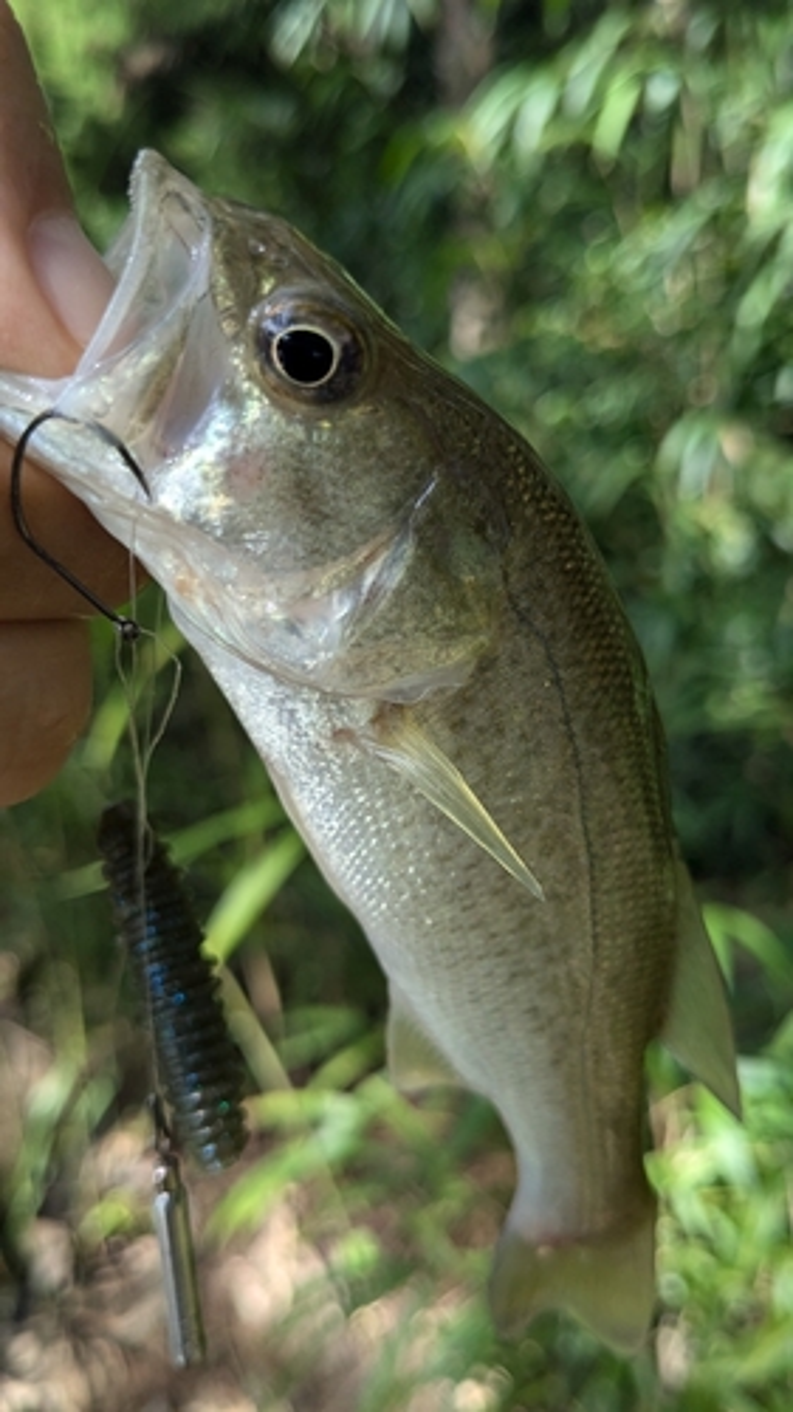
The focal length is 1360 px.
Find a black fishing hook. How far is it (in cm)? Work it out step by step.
Pixel: (29, 535)
Edges: (46, 413), (122, 639)
Size in the image = √((122 - 46)² + (639 - 413)²) = 238 px
Actual size ≈ 2.5 cm
Depth = focal length × actual size / size in the image = 1360 × 2.5 / 238 = 14.3 cm
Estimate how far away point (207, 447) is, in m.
0.140
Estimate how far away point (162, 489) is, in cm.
13.9
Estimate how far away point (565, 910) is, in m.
0.174
